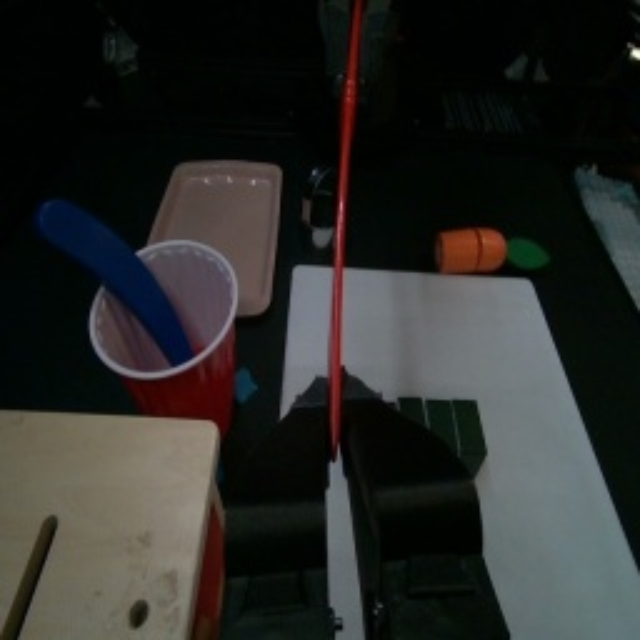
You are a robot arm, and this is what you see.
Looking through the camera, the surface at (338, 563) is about 10.2 in away.
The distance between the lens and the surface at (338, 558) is 10.3 in.
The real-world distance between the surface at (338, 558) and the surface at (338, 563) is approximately 0.1 in.
